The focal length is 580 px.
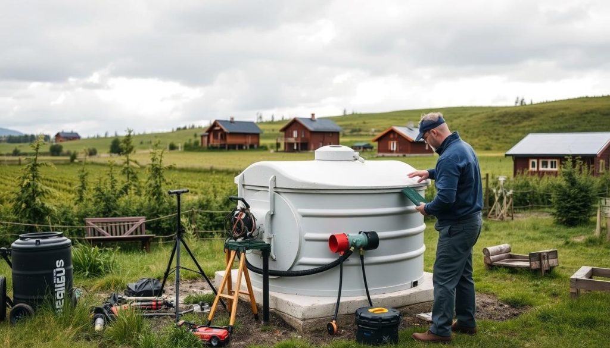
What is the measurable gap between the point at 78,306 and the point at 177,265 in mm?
1282

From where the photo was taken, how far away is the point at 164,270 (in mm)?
9664

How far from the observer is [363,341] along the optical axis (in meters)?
5.83

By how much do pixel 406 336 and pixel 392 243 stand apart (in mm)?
1232

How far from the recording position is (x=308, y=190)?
21.8 feet

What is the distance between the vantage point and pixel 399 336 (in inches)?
239

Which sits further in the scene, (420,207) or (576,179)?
(576,179)

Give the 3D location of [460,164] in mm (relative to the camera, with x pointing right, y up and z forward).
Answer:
(1551, 95, 5754)

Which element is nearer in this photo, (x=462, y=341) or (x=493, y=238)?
(x=462, y=341)

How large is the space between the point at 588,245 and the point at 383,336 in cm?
850

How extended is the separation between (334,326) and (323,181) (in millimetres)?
1630

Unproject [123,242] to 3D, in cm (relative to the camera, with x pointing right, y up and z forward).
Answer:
(-444, -167, 1409)

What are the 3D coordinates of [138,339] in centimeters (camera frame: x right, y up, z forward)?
(-171, -170, 593)

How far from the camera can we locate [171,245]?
14.2m

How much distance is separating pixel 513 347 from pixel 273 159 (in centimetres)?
4106

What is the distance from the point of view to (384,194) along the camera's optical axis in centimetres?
682

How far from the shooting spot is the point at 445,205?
18.8ft

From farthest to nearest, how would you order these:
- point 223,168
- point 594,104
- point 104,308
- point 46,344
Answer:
point 594,104
point 223,168
point 104,308
point 46,344

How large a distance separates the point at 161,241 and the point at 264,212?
8.47 metres

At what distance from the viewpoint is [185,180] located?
32.8 m

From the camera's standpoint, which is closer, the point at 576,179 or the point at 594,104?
the point at 576,179

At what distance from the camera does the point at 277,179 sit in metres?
6.88

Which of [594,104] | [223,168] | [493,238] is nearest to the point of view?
[493,238]
